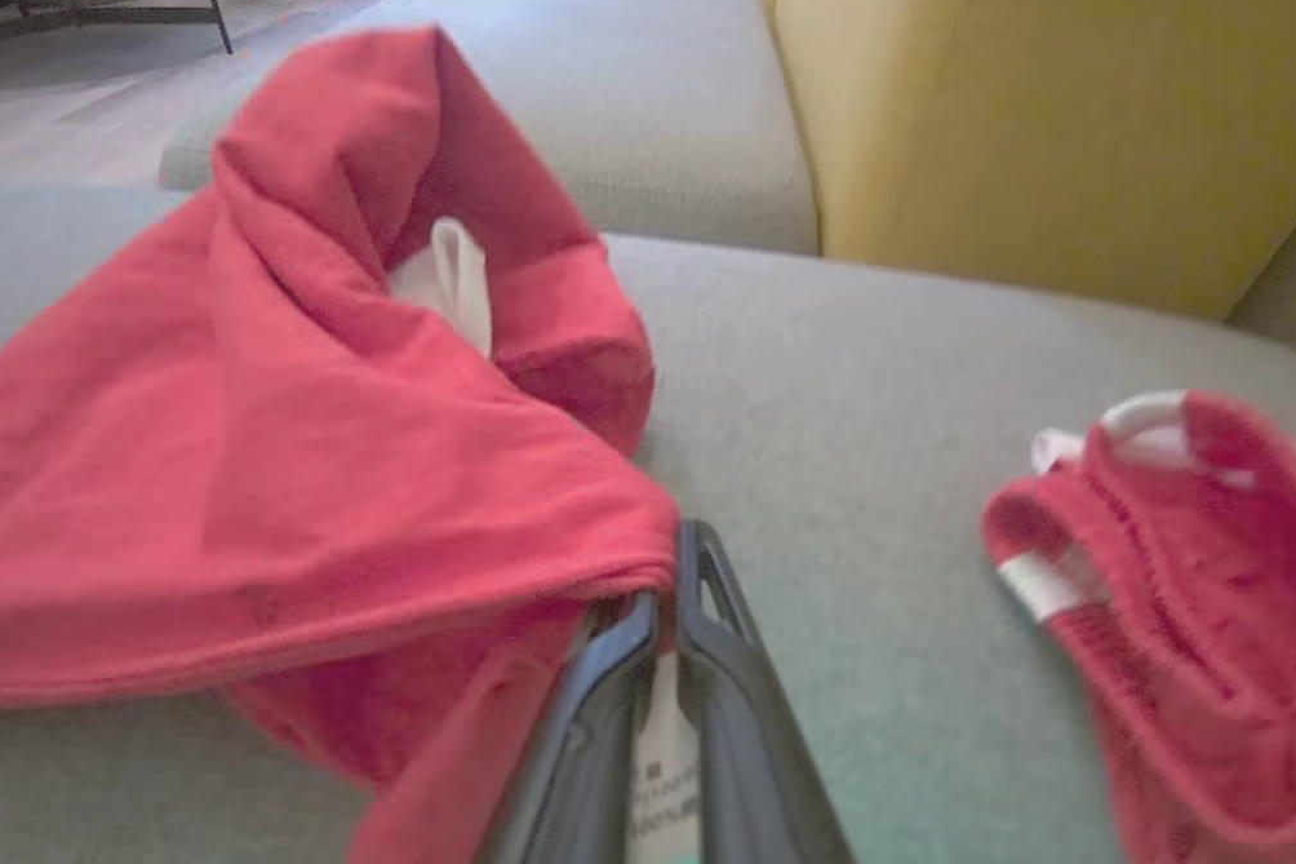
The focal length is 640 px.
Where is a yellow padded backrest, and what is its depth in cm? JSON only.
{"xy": [1081, 132], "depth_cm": 39.1}
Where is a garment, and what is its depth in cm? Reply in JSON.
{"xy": [238, 493], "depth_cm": 11.9}
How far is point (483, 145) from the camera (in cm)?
16.8
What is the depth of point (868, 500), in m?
0.204
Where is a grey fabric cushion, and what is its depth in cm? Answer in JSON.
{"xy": [627, 63], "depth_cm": 63.0}
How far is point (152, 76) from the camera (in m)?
1.642
